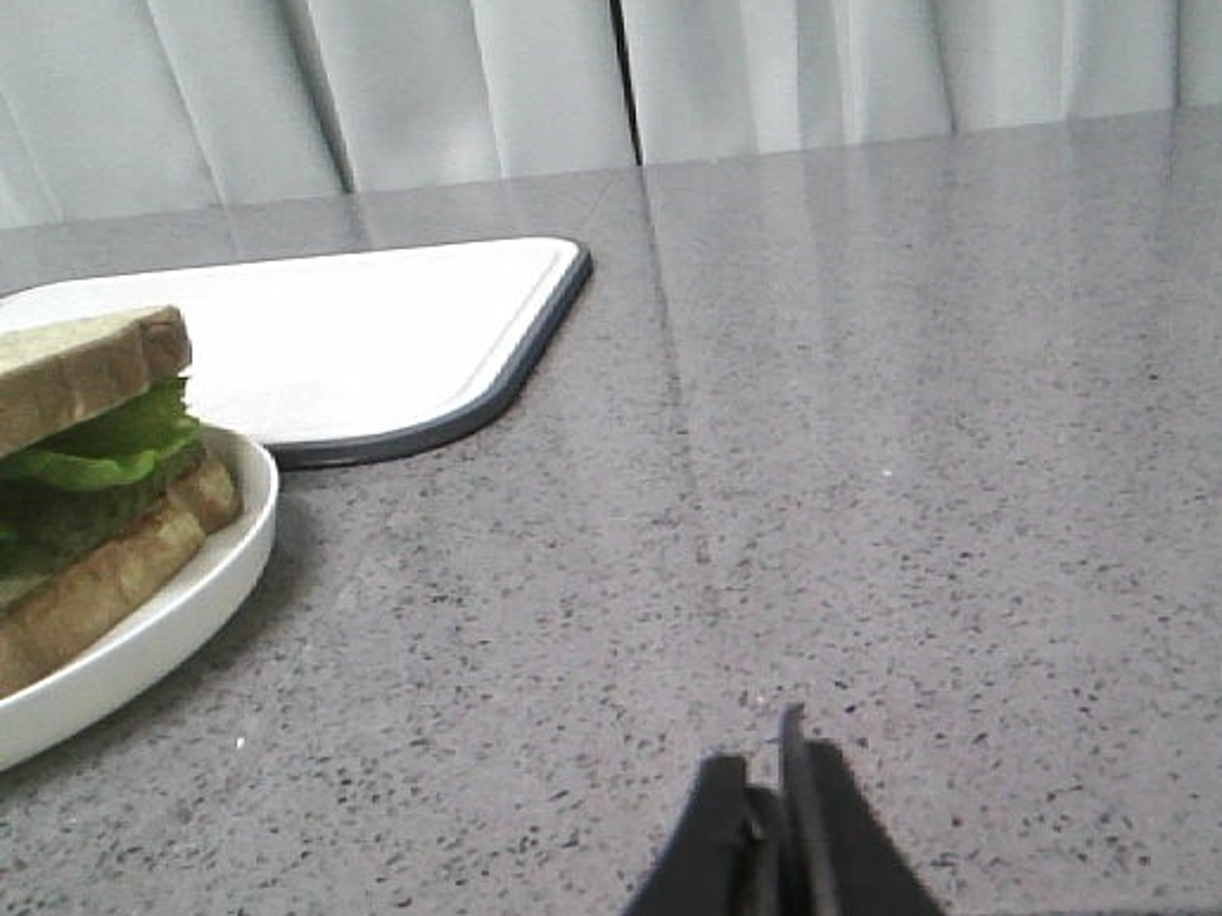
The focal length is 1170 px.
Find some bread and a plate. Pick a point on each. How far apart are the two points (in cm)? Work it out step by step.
Bread: at (55, 620), depth ≈ 28.5 cm
Plate: at (198, 601), depth ≈ 28.4 cm
Difference across the image ≈ 3.5 cm
Depth difference = 28.5 − 28.4 = 0.1 cm
Straight-line distance = √(difference across the image² + depth difference²) = √(3.5² + 0.1²) = 3.5 cm
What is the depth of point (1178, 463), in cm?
32.4
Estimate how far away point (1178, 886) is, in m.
0.196
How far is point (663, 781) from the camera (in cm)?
23.2
